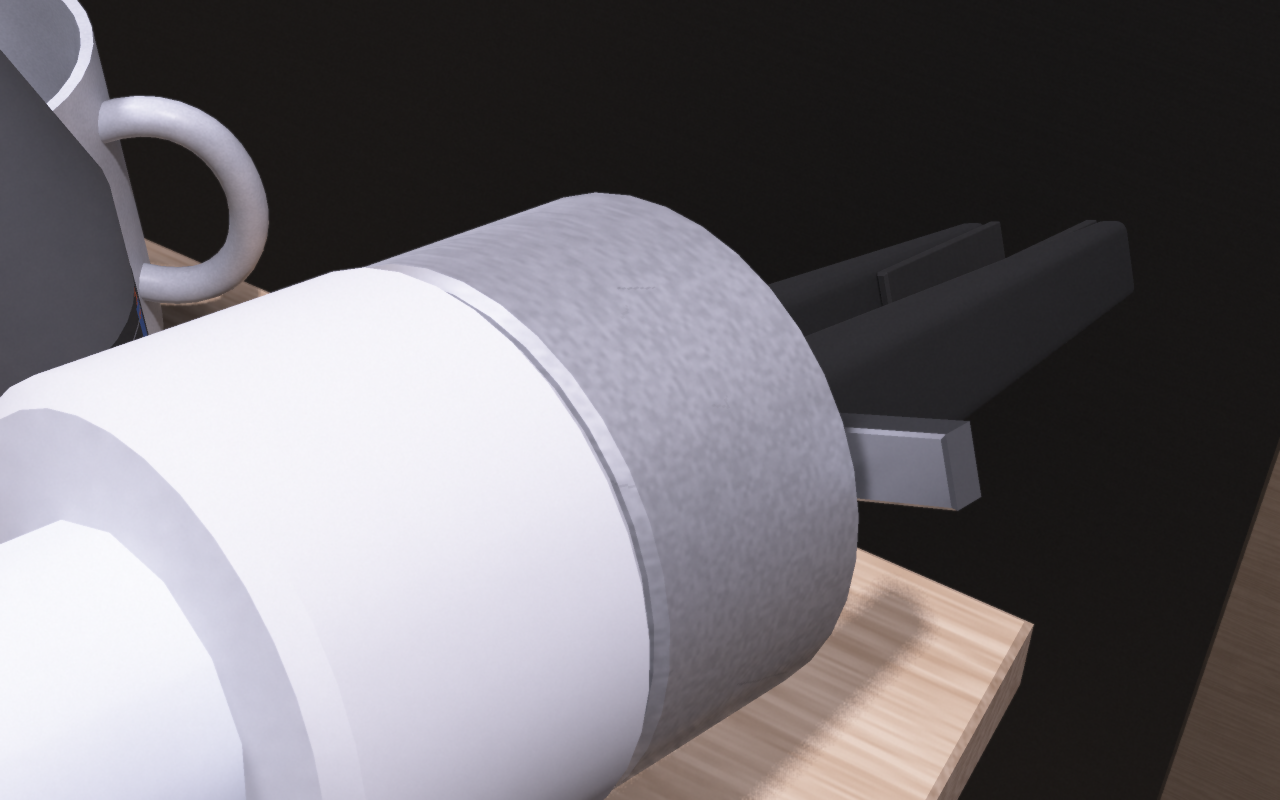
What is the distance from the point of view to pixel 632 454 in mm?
235

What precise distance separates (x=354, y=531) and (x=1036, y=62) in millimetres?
674

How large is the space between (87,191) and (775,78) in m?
0.55

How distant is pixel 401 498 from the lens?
0.21 meters

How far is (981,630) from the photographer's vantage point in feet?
1.67

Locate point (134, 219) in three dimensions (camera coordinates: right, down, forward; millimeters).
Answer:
(-133, -47, 546)

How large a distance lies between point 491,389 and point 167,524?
0.127 feet

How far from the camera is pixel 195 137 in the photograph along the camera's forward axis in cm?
51.3

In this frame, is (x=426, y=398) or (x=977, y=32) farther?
(x=977, y=32)

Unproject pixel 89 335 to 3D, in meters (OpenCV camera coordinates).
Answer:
(-0.108, -0.013, 0.407)

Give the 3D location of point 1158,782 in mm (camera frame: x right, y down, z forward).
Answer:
(278, 205, 1115)

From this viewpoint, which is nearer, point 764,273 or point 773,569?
point 773,569

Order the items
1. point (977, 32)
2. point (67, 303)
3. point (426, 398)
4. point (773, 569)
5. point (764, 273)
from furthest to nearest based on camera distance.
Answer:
1. point (764, 273)
2. point (977, 32)
3. point (67, 303)
4. point (773, 569)
5. point (426, 398)

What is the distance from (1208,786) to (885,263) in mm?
1209

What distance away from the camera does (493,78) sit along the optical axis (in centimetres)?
101.5

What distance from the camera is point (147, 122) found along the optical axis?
0.51 metres

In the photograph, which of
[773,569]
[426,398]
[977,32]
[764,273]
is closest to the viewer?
[426,398]

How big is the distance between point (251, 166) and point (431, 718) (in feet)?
1.10

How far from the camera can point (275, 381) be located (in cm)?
21.9

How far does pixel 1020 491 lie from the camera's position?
3.336 feet

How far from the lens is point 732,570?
0.24m

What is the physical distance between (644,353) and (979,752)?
0.973ft

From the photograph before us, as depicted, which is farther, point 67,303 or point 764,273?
point 764,273
